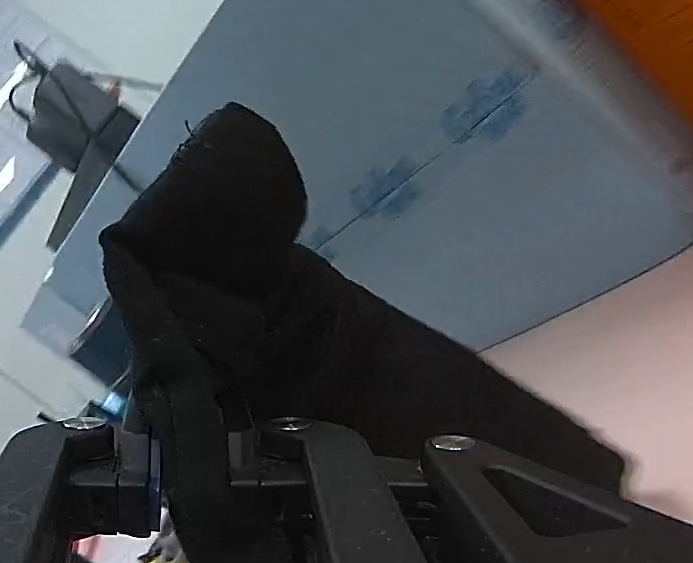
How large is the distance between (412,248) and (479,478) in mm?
402

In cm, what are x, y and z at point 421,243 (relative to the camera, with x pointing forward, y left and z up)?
(48.0, -4.9, 2.4)

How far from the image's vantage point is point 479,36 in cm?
35.1

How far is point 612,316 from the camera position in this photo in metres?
0.44

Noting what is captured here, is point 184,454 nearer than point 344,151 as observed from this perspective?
Yes

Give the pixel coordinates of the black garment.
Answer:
[230, 284]

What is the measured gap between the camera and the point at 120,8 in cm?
286.2

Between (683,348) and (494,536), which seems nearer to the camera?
(494,536)

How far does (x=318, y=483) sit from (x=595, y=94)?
33.4 cm

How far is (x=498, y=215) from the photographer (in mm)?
440

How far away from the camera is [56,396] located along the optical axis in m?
2.44

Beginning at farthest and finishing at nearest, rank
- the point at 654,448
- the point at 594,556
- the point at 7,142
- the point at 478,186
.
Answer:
the point at 7,142
the point at 478,186
the point at 654,448
the point at 594,556

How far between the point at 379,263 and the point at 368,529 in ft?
1.42

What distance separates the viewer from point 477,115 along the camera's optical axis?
0.39 metres

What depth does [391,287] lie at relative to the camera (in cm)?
52.3

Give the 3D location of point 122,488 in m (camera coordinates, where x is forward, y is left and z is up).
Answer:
(0.093, 0.028, -0.028)

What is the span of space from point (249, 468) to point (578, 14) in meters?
0.35

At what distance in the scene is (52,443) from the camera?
8.9 cm
